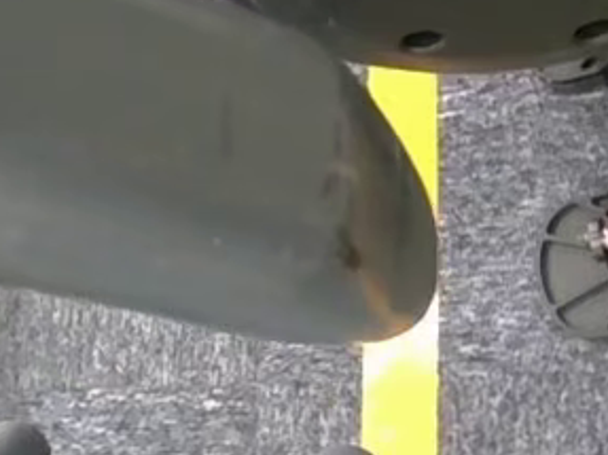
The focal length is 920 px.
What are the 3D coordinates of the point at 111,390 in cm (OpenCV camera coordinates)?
(-19.9, 16.8, 91.6)

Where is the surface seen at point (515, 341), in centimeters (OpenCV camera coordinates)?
(15.4, 8.6, 72.0)

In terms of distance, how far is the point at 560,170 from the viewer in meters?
0.738

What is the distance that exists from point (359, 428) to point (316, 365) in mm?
68

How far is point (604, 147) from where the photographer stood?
726 mm

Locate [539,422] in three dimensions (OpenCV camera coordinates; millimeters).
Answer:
(166, 142, 696)

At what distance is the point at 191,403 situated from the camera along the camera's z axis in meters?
0.861

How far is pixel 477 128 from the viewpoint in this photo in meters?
0.785

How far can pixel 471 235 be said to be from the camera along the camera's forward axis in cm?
76.2

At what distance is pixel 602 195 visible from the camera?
71.0 centimetres

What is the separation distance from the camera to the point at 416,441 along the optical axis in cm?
73.8

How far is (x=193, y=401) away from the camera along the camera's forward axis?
85.9 cm

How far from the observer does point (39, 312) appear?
1.004m
